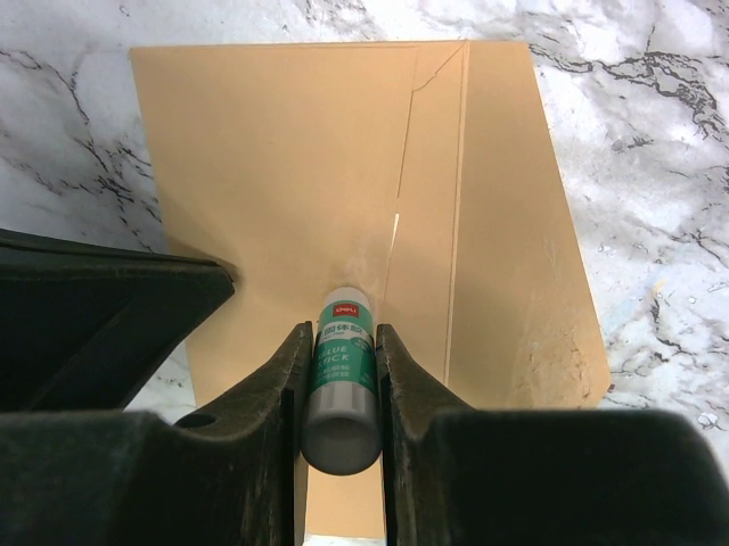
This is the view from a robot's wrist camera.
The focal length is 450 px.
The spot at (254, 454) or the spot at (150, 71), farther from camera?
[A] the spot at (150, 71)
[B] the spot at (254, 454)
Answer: A
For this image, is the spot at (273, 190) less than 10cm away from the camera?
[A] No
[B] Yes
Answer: A
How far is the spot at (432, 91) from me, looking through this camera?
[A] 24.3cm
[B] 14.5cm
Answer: B
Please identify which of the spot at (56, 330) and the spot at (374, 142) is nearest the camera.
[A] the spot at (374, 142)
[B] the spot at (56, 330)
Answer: B
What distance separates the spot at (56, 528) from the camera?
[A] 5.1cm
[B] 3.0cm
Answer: B
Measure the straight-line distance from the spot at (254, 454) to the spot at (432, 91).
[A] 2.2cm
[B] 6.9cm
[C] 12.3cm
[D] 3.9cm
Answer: C
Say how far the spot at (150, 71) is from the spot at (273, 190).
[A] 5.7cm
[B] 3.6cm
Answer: A
